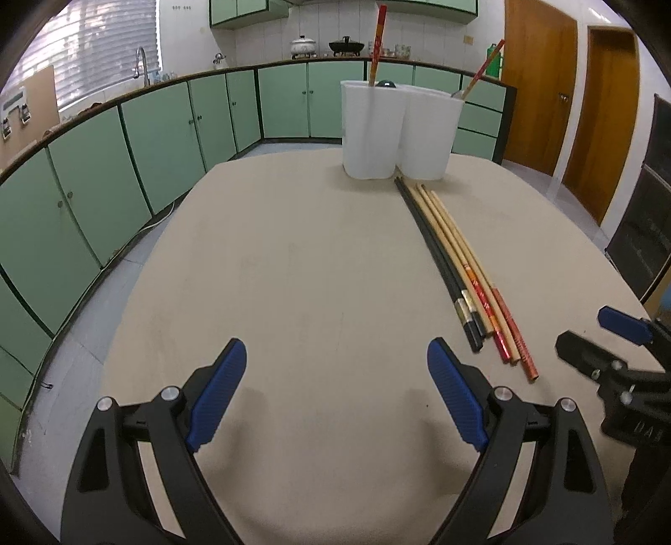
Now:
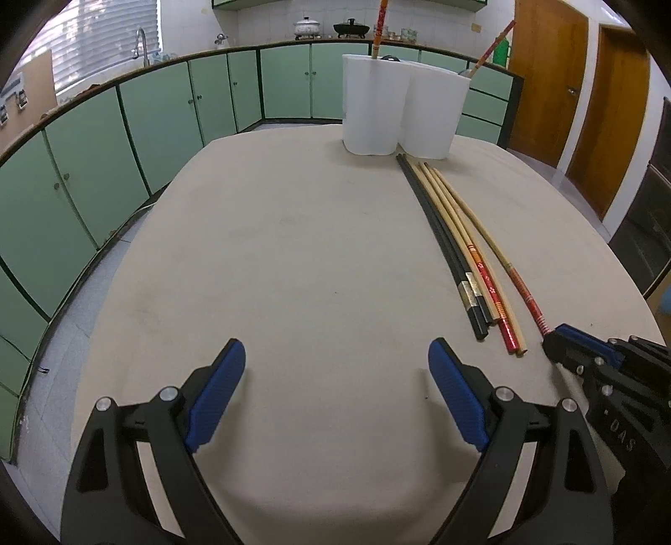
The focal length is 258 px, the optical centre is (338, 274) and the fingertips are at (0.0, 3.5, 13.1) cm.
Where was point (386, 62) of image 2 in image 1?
[383, 89]
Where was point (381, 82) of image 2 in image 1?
[378, 109]
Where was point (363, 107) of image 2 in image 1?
[362, 133]
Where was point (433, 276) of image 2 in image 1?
[430, 295]
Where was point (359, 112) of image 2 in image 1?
[358, 138]
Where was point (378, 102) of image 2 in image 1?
[376, 128]
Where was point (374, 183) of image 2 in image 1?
[375, 207]
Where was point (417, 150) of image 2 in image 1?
[414, 172]
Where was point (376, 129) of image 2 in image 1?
[374, 154]
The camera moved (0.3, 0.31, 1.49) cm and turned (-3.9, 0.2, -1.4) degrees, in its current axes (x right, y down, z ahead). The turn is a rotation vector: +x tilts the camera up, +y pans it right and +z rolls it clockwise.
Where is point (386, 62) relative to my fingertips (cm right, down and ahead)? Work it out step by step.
Match in image 1: (383, 89)
Lens distortion: too large to triangulate
Depth by eye ~ 18.8 cm
Right of the camera ~ 4.8 cm
Down from the camera ~ -21.1 cm
Offset = (right, down, depth) - fingertips = (4.8, -21.1, 18.8) - (0.0, 3.5, 13.1) = (4.8, -24.6, 5.7) cm
Between the fingers? no
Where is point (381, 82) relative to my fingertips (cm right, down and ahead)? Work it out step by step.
Match in image 1: (378, 109)
Lens distortion: too large to triangulate
Depth by eye ~ 20.8 cm
Right of the camera ~ 4.4 cm
Down from the camera ~ -19.7 cm
Offset = (right, down, depth) - fingertips = (4.4, -19.7, 20.8) - (0.0, 3.5, 13.1) = (4.4, -23.2, 7.7) cm
Between the fingers? no
